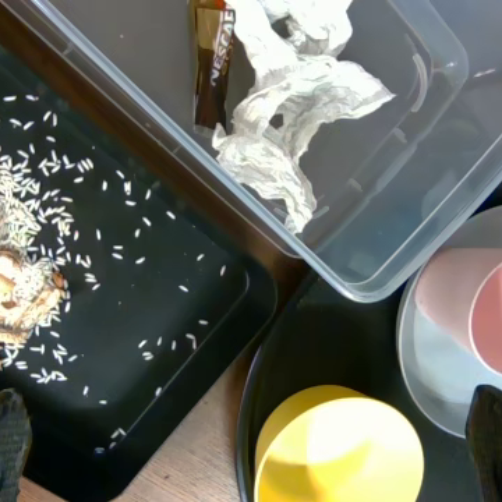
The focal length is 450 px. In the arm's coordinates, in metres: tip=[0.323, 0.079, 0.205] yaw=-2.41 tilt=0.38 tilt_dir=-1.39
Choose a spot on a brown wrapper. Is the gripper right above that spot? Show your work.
Brown wrapper: pixel (221, 25)
Where the gripper would land: (186, 260)
Offset right in the picture: about 0.018 m
Offset up in the picture: about 0.137 m
Picture right, in the arm's axes = (cos(yaw), sin(yaw)) = (cos(-2.41), sin(-2.41)) = (-0.744, -0.668)
Picture up, in the arm's axes = (-sin(yaw), cos(yaw)) = (0.668, -0.744)
Move = offset right * picture right + offset up * picture up = 0.018 * (-0.744, -0.668) + 0.137 * (0.668, -0.744) = (0.078, -0.114) m
Goal = tip + move = (0.323, 0.079) + (0.078, -0.114) = (0.401, -0.035) m
Length of the move = sqrt(0.078^2 + (-0.114)^2) = 0.138 m
Lined up (within 0.02 m)? 0.138 >= 0.02, so no
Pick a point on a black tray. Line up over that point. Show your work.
Black tray: pixel (137, 308)
Where the gripper would land: (186, 260)
Offset right in the picture: about -0.033 m
Offset up in the picture: about -0.031 m
Picture right, in the arm's axes = (cos(yaw), sin(yaw)) = (cos(-2.41), sin(-2.41)) = (-0.744, -0.668)
Picture up, in the arm's axes = (-sin(yaw), cos(yaw)) = (0.668, -0.744)
Move = offset right * picture right + offset up * picture up = -0.033 * (-0.744, -0.668) + (-0.031) * (0.668, -0.744) = (0.004, 0.045) m
Goal = tip + move = (0.323, 0.079) + (0.004, 0.045) = (0.327, 0.124) m
Length of the move = sqrt(0.004^2 + 0.045^2) = 0.045 m
Lined up before the move (within 0.02 m)? 0.045 >= 0.02, so no
